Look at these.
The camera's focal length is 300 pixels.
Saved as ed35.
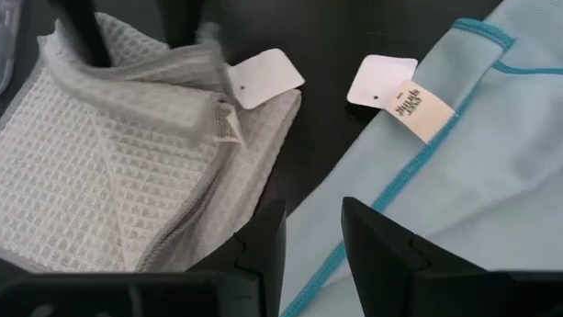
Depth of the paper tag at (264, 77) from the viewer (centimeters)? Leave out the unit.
21.5

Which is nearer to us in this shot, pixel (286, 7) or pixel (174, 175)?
pixel (174, 175)

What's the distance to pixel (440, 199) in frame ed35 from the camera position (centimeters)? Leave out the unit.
16.6

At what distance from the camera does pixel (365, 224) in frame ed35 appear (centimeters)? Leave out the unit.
8.2

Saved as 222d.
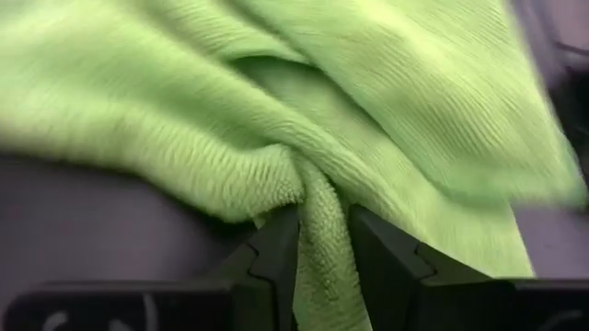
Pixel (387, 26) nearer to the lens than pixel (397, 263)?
no

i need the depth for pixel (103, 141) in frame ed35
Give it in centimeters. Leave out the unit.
21.1

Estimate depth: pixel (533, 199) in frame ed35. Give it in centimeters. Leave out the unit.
15.6

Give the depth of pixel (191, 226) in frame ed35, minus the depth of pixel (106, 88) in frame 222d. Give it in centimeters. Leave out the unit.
8.4

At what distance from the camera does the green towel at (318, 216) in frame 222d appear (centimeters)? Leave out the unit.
10.1

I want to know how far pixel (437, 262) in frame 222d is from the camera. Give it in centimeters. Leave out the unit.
6.4

